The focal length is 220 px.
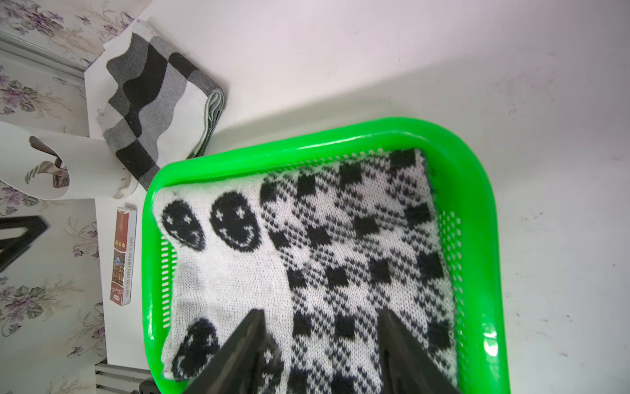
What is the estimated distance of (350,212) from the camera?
0.556 feet

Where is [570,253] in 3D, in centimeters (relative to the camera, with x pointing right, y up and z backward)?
(21.8, -4.6, -18.7)

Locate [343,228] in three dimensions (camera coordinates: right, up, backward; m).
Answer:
(0.023, -0.024, -0.177)

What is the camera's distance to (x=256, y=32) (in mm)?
334

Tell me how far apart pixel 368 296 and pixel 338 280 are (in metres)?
0.028

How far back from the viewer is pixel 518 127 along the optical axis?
0.203m

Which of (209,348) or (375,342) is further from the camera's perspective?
(209,348)

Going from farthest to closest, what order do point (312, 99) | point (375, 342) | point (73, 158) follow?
1. point (73, 158)
2. point (312, 99)
3. point (375, 342)

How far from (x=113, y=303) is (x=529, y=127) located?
77.4 cm

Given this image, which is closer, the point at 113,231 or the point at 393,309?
the point at 393,309

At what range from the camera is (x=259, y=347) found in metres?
0.097

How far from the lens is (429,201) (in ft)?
0.490

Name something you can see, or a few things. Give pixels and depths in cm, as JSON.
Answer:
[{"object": "basket", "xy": [477, 204], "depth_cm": 14.1}, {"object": "scarf", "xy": [307, 255], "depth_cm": 20.0}]

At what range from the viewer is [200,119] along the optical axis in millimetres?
356

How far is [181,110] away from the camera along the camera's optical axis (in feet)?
1.198

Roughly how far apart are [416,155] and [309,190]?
8.2 centimetres

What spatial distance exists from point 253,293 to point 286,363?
0.071m

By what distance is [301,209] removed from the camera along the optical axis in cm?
18.4
